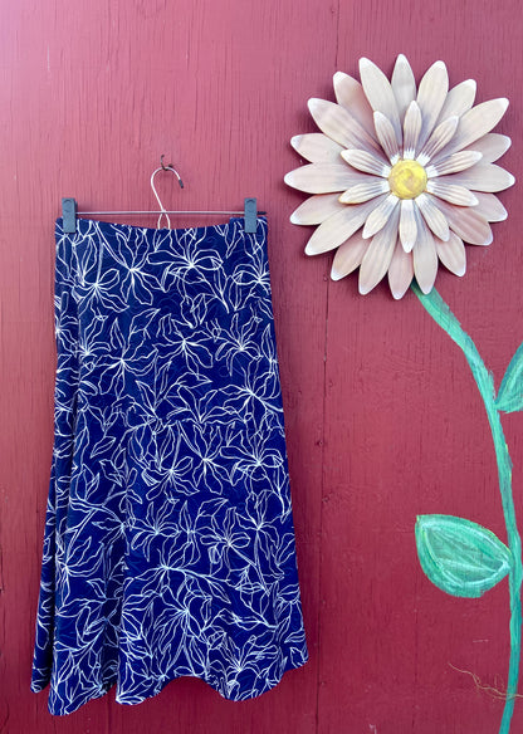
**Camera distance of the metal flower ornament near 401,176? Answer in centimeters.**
104.8 cm

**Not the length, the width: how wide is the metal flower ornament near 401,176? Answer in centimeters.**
37.3 cm

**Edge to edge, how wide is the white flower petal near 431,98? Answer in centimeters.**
4.5 cm

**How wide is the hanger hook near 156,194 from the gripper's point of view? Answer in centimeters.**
5.2 cm

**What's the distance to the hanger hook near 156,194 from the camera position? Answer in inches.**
41.5 in

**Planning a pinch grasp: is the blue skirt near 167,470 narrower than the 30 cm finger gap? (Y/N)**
N

